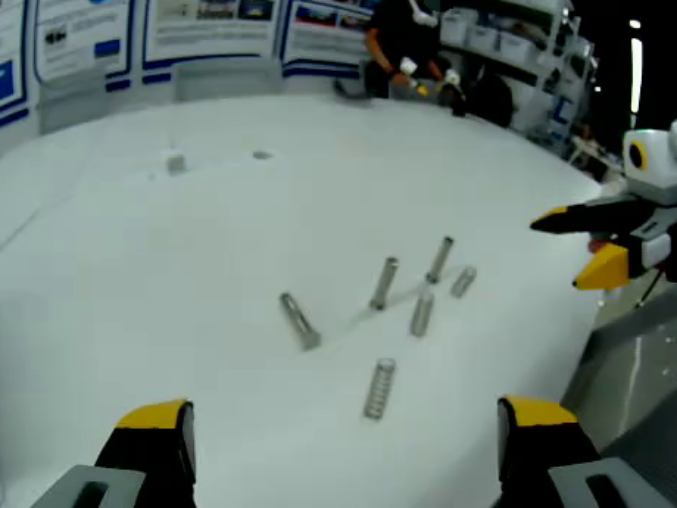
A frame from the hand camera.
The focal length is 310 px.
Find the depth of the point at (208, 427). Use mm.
184 millimetres
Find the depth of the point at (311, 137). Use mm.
689 millimetres
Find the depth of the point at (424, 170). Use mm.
644 millimetres
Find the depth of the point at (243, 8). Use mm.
1570 millimetres
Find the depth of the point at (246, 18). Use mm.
1639 millimetres
